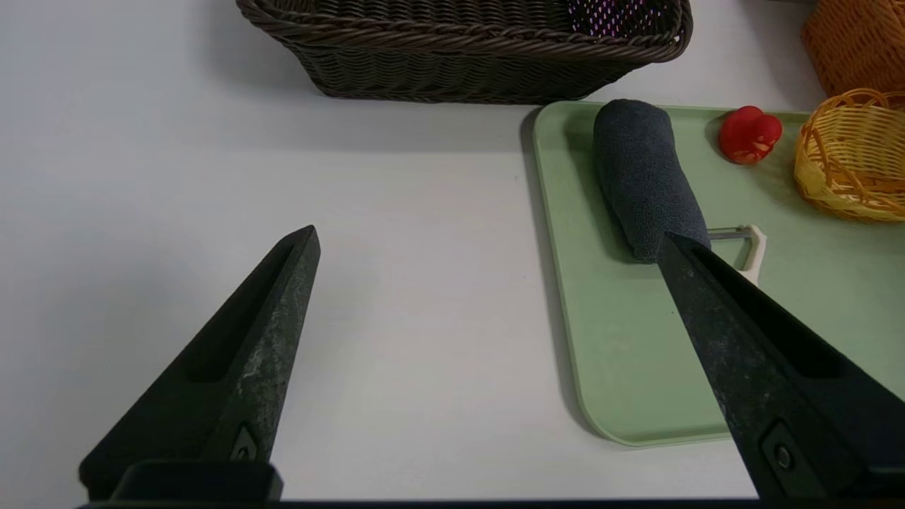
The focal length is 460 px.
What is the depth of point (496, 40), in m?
0.28
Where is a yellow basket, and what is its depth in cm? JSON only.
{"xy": [850, 149], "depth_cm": 40.0}
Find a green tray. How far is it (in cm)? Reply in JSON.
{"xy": [834, 260], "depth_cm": 37.5}
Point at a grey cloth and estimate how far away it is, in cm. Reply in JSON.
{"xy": [648, 195], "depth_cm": 31.9}
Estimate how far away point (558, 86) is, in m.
0.36
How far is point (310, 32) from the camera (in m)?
0.26
